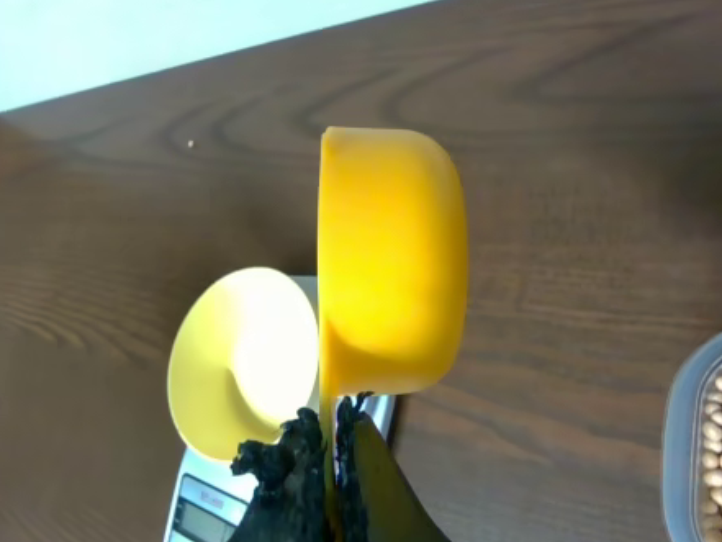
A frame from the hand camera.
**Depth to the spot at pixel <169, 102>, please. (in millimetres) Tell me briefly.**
That's 603 mm.

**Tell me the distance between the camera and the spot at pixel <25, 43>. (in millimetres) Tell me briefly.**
644 mm, roughly.

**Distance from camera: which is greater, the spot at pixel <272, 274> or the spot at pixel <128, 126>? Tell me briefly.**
The more distant is the spot at pixel <128, 126>.

